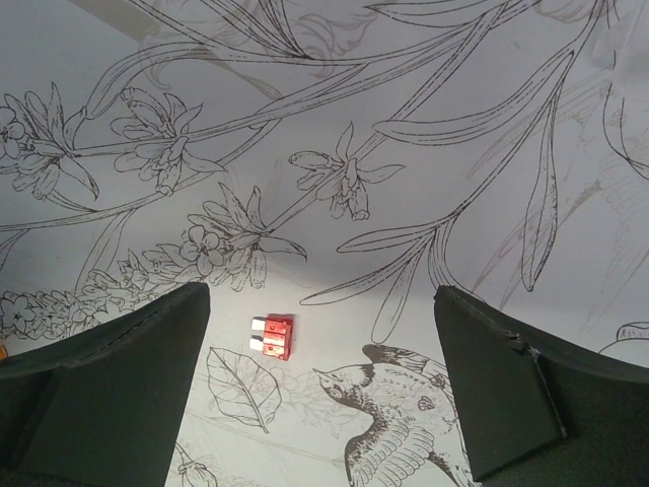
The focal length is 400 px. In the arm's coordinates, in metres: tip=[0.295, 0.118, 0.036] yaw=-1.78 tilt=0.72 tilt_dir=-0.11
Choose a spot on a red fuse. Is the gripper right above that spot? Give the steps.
Red fuse: pixel (274, 344)
Spot straight below the gripper: (320, 276)
Error right in the picture ≈ -0.022 m
Error up in the picture ≈ -0.032 m
Picture right, in the arm's axes = (cos(yaw), sin(yaw)) = (cos(-1.78), sin(-1.78)) = (-0.208, -0.978)
Picture up, in the arm's axes = (-sin(yaw), cos(yaw)) = (0.978, -0.208)
Move = error right * picture right + error up * picture up = -0.022 * (-0.208, -0.978) + (-0.032) * (0.978, -0.208) = (-0.027, 0.028) m
Target = tip + move = (0.295, 0.118) + (-0.027, 0.028) = (0.268, 0.146) m
Length of the move = sqrt((-0.027)^2 + 0.028^2) = 0.039 m
Lined up (within 0.02 m)? 0.039 >= 0.02, so no
